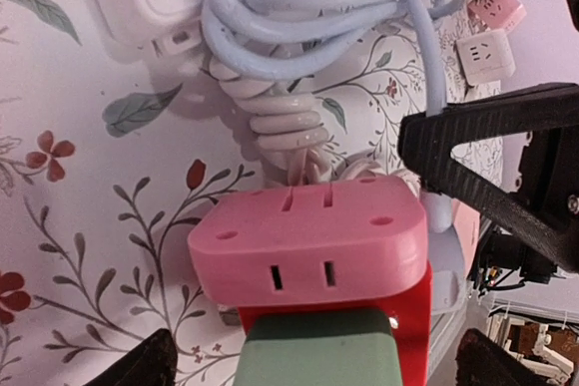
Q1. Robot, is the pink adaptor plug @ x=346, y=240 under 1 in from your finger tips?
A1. no

